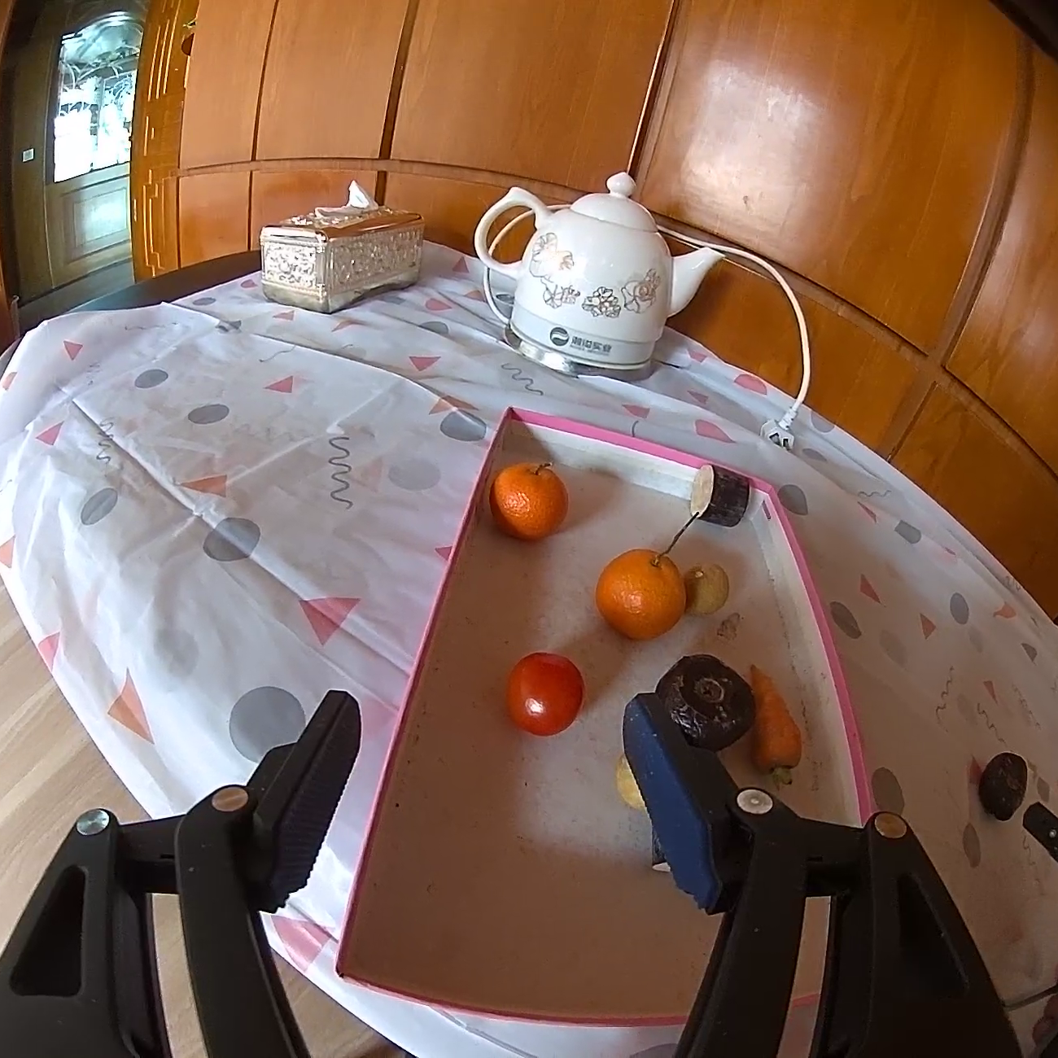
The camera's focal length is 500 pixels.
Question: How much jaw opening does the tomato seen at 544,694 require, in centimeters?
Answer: I'd say 2.8 cm.

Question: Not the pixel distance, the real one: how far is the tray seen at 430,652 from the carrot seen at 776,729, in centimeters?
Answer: Straight line: 14.6 cm.

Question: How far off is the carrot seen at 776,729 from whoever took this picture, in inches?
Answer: Around 7.0 in.

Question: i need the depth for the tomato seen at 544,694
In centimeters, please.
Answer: Around 16.9 cm.

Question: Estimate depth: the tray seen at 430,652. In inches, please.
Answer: About 7.0 in.

